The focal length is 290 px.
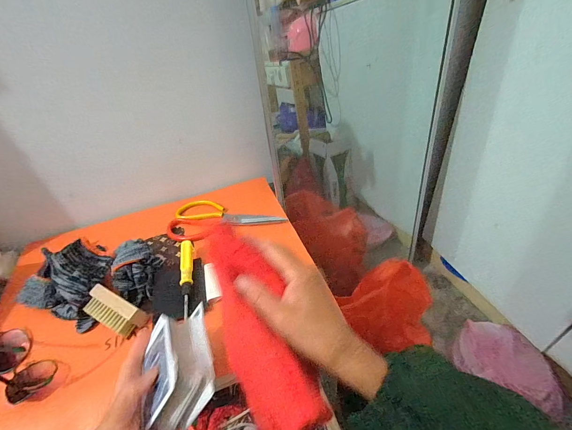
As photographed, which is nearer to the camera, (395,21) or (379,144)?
(395,21)

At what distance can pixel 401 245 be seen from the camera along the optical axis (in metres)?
1.134

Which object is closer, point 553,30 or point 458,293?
point 553,30

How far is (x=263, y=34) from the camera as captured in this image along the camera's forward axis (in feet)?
5.555

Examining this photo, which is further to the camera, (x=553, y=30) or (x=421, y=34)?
(x=421, y=34)

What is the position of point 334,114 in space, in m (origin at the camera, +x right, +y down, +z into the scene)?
(0.224, -0.462, 1.327)

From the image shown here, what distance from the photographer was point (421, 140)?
2.734ft

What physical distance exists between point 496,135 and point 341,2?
777mm

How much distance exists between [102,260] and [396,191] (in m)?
0.929

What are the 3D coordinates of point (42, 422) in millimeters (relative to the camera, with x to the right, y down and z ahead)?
(-289, 246, 341)

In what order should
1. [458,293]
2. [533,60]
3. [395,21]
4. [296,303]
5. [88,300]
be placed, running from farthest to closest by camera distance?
[458,293]
[395,21]
[533,60]
[88,300]
[296,303]

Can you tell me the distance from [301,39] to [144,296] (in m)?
1.364

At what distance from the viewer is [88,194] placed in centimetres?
57.6

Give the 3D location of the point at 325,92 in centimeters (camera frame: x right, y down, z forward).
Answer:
(18.2, -56.3, 131.9)

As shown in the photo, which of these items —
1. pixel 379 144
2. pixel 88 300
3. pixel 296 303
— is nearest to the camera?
pixel 296 303

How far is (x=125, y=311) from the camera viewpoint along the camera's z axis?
39.8cm

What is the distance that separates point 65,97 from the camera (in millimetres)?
493

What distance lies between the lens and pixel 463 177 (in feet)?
2.585

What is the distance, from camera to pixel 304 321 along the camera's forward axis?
24.4 centimetres

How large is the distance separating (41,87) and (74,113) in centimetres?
5.4

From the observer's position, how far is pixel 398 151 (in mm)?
978

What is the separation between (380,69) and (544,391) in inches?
38.39

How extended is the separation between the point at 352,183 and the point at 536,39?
0.798 m
